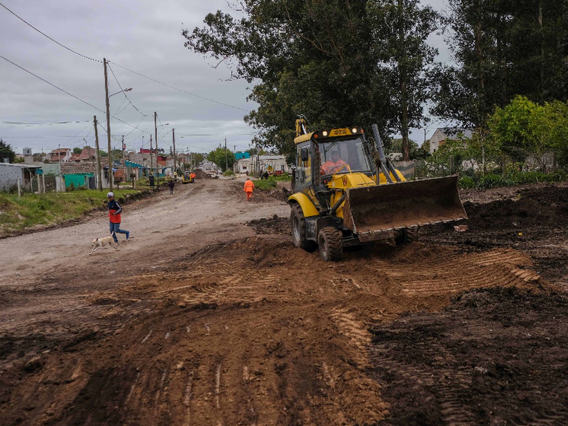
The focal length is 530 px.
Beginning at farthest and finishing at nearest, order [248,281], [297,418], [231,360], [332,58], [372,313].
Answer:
[332,58]
[248,281]
[372,313]
[231,360]
[297,418]

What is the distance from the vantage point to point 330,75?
30293 mm

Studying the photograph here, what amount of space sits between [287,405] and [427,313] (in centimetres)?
316

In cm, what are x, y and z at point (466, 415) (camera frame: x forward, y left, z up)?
(404, -140, -155)

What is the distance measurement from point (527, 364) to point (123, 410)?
3.60 meters

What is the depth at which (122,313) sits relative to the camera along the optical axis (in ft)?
25.1

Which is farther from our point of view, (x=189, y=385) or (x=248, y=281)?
(x=248, y=281)

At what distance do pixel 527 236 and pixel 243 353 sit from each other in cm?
978

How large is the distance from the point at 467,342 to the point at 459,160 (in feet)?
86.0

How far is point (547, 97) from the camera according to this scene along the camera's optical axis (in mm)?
33885

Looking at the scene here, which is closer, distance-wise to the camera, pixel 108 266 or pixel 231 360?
pixel 231 360

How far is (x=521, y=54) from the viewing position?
113 ft

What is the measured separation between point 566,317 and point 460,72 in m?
29.4

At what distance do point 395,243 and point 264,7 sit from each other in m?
25.3

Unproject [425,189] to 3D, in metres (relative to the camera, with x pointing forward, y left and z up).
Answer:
(9.94, -2.66, 0.44)

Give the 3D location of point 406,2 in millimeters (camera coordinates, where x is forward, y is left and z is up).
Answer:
(30381, -7020, 12092)

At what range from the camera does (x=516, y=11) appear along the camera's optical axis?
34356 mm

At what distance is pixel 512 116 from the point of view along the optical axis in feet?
91.7

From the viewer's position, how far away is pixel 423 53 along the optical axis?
3093cm

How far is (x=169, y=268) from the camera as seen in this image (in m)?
11.5

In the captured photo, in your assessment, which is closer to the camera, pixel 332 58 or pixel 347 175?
pixel 347 175

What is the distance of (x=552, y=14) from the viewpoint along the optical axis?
34665 mm

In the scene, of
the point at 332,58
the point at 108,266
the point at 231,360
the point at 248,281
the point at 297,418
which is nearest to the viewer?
the point at 297,418
